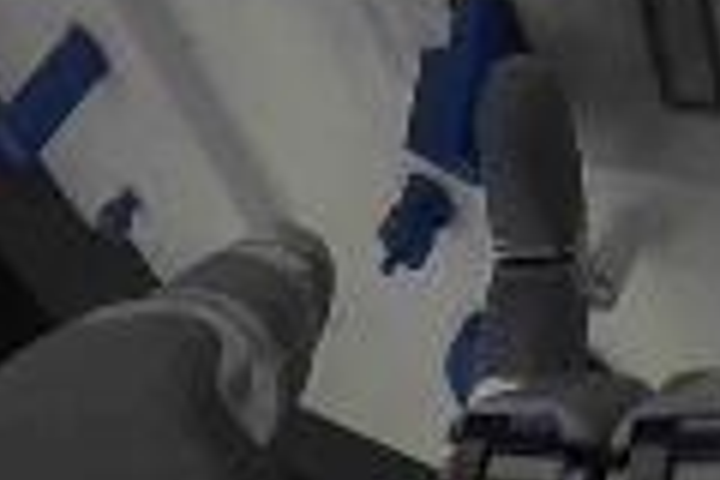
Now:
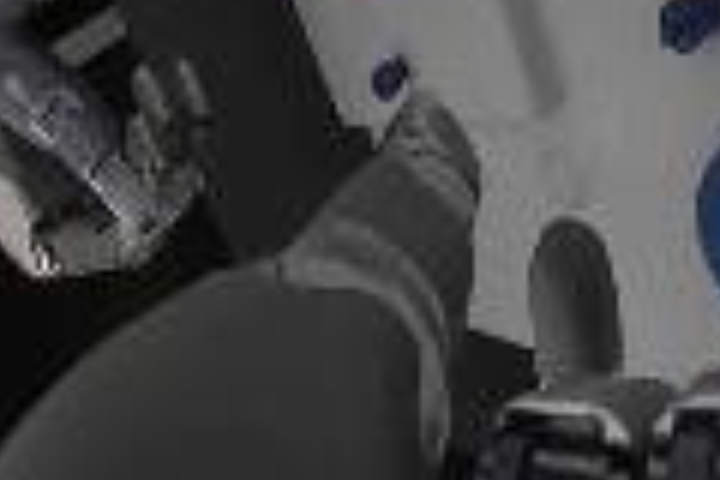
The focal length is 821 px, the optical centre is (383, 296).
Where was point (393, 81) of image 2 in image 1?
[123, 216]
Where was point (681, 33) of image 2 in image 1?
[405, 246]
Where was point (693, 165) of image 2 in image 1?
[436, 319]
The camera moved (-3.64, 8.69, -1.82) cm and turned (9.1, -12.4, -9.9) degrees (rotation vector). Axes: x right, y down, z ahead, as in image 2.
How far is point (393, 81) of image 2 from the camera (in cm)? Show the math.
Match in image 1: (123, 216)
Lens distortion: too large to triangulate
Depth ~ 33.8 cm
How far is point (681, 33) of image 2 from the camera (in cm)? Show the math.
Match in image 1: (405, 246)
Lens distortion: too large to triangulate
Depth ~ 21.5 cm
